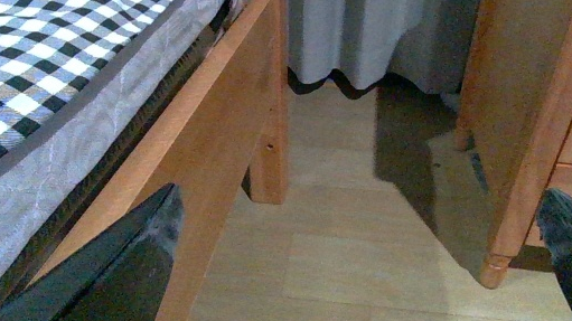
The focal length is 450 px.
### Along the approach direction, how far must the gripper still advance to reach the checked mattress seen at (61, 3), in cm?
Roughly 19.7 cm ahead of the tips.

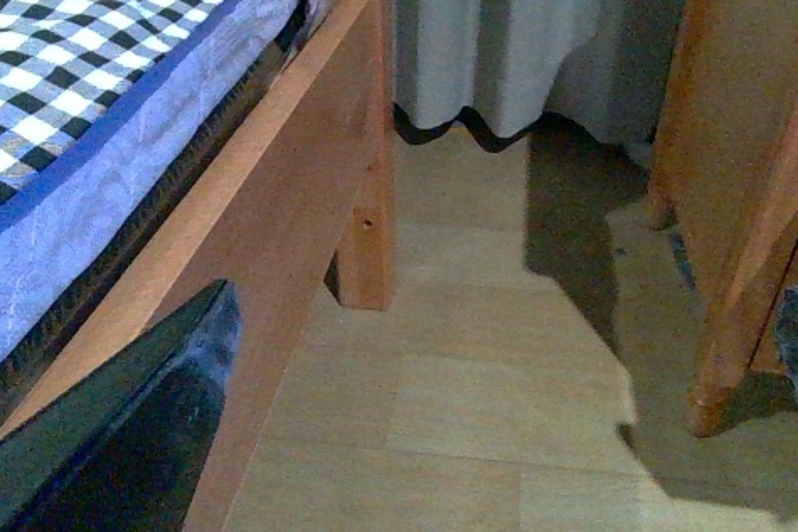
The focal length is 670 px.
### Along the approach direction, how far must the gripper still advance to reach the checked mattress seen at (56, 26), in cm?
Roughly 17.9 cm ahead of the tips.

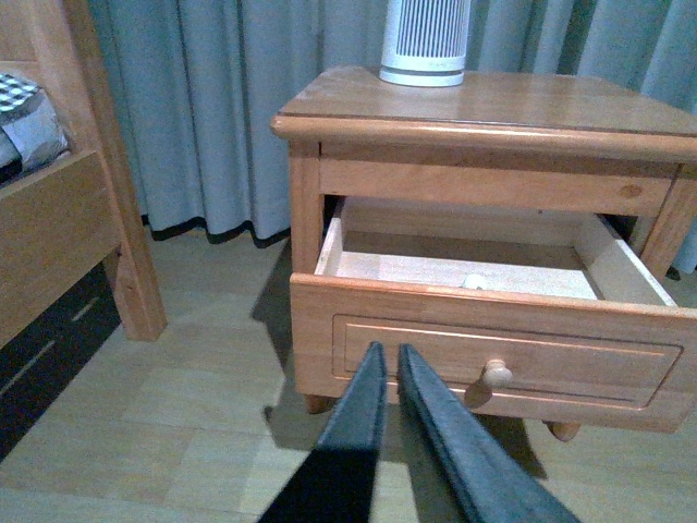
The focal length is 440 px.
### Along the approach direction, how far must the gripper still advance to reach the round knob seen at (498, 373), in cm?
Roughly 20.5 cm ahead of the tips.

